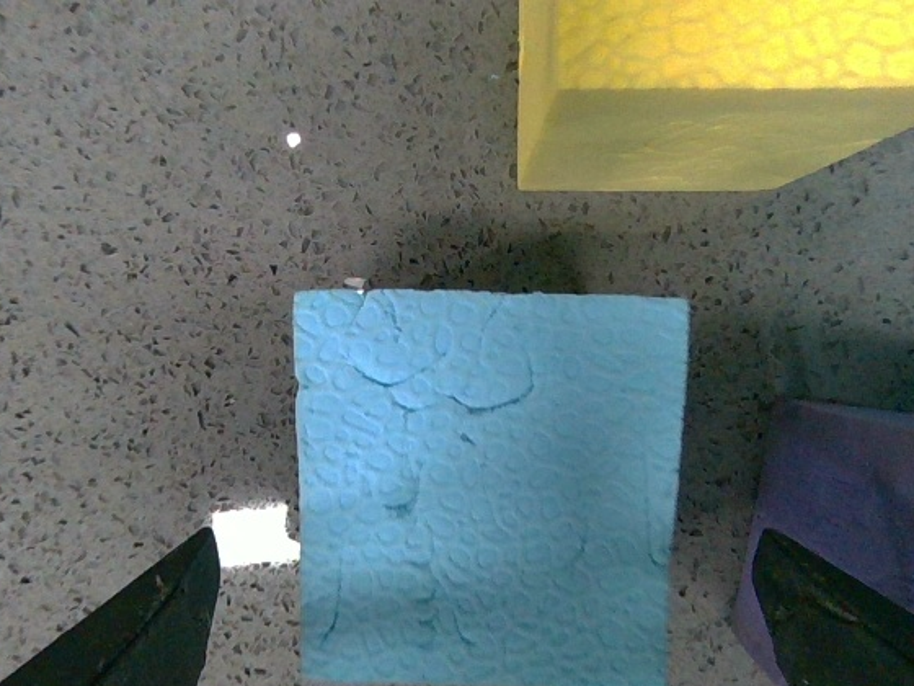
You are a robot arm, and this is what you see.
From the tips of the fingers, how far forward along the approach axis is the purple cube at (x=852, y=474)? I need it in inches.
0.6 inches along the approach axis.
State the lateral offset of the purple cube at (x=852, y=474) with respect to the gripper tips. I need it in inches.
Should be 2.6 inches to the right.
